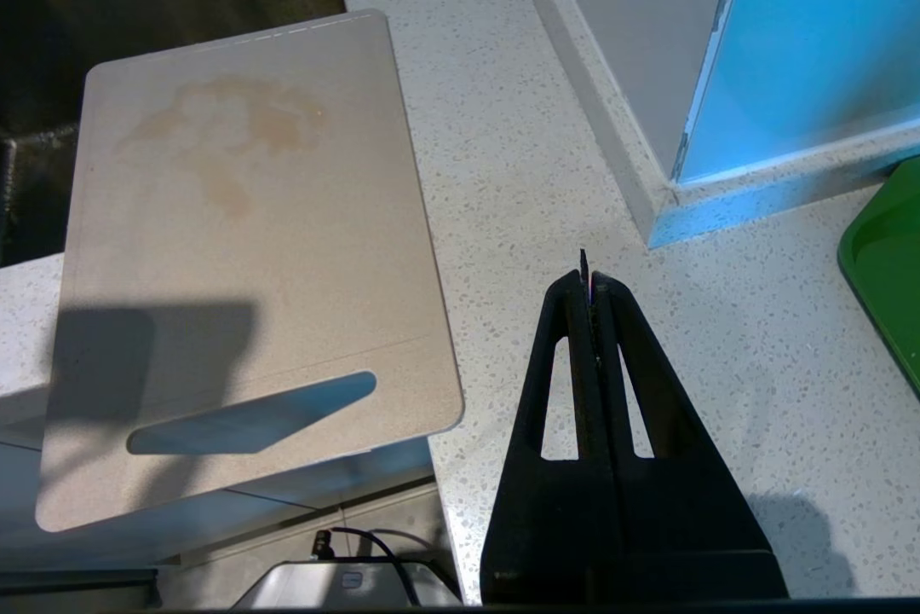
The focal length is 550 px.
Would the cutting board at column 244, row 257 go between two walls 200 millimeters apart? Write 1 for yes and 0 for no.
0
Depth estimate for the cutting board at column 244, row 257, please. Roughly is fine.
approx. 38 centimeters
